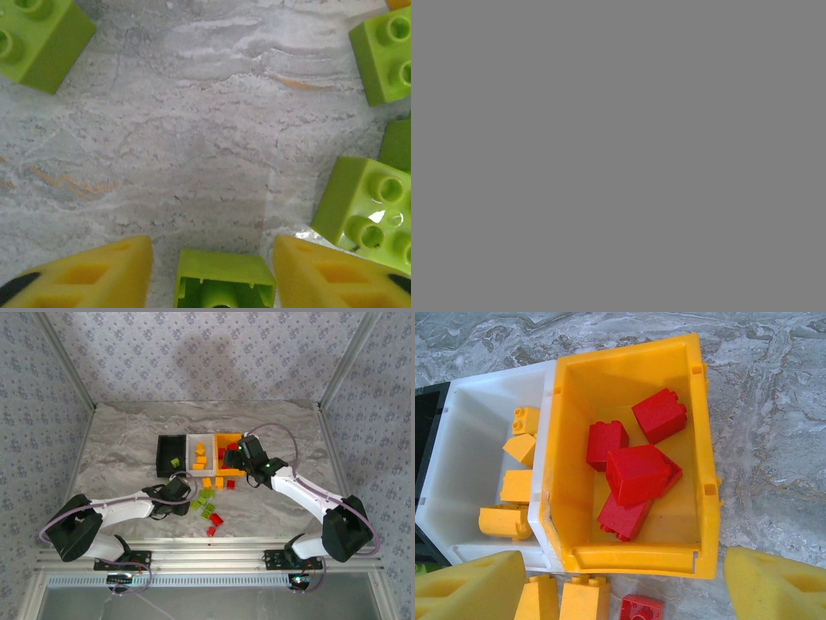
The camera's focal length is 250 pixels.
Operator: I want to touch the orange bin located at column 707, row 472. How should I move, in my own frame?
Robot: Getting the fingertips onto the orange bin located at column 707, row 472 requires moving 0.053 m to the right, 0.001 m up and 0.072 m forward.
